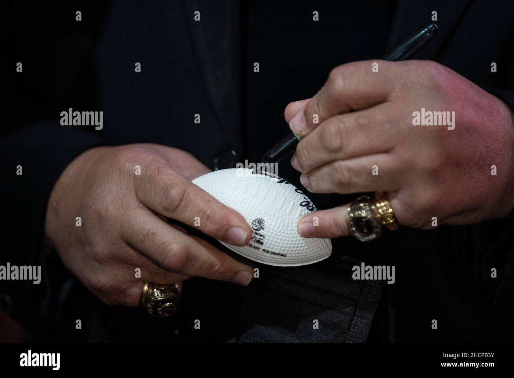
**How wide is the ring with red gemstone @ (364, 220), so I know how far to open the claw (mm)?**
Approximately 25 mm.

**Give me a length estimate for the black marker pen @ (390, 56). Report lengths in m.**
Approximately 0.132 m.

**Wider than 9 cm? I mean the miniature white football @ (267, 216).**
No.

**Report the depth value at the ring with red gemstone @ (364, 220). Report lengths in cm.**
Approximately 29.2 cm.

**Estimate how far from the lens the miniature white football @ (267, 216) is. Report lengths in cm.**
Approximately 31.5 cm.

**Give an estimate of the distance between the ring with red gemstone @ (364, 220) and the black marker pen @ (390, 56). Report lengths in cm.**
Approximately 10.1 cm.

